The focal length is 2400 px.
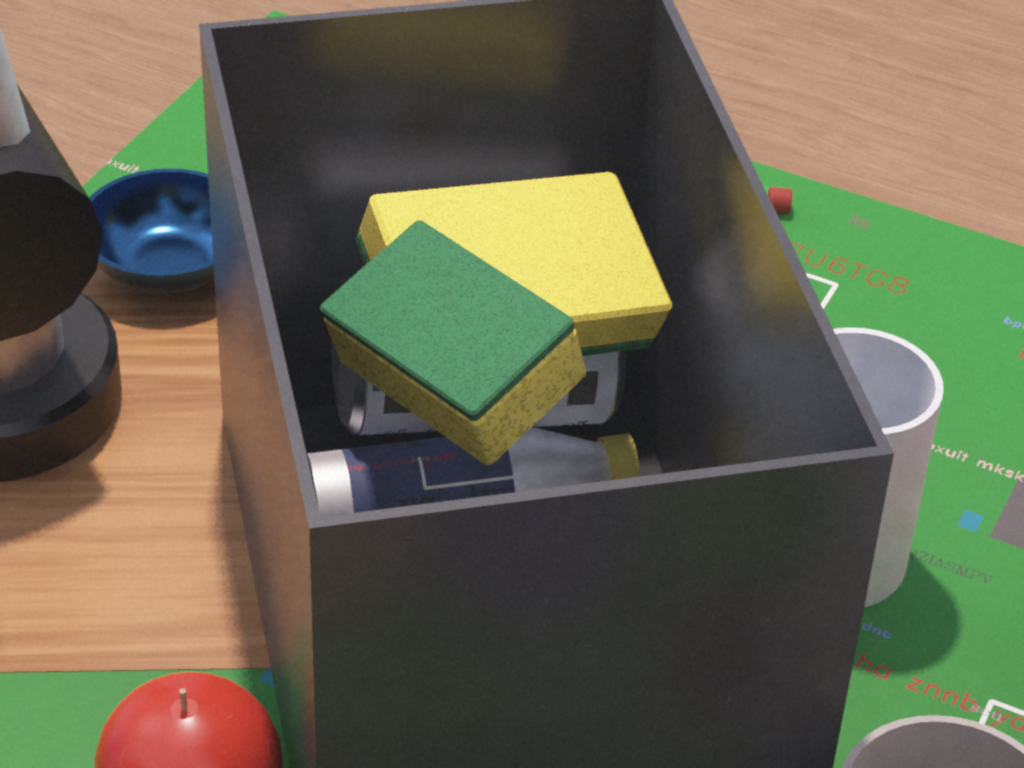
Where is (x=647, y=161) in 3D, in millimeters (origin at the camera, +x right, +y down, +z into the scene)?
(61, -100, 1076)

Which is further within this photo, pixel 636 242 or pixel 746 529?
pixel 636 242

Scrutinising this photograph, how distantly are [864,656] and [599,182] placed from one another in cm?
23.5

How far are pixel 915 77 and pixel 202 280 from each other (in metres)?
1.962

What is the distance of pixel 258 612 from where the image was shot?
1045 millimetres

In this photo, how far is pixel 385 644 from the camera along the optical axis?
82.1 centimetres

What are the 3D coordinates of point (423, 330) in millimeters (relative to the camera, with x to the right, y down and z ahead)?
(-33, -20, 901)

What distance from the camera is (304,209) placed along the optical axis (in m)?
1.063

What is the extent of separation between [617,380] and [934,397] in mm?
140

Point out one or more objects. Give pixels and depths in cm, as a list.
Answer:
- bowl (156, 230): 123.6 cm

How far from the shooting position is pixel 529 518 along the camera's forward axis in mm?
795

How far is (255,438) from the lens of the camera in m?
0.955

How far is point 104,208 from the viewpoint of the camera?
1.222 metres

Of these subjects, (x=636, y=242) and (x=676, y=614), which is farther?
(x=636, y=242)

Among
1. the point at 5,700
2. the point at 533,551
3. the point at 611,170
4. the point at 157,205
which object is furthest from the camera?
the point at 157,205

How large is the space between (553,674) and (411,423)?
8.85 inches

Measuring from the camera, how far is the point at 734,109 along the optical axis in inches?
115.63

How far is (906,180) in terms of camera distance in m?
2.840
